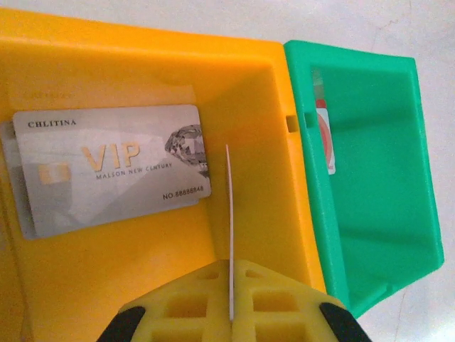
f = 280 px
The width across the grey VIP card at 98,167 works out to 2.1 in.
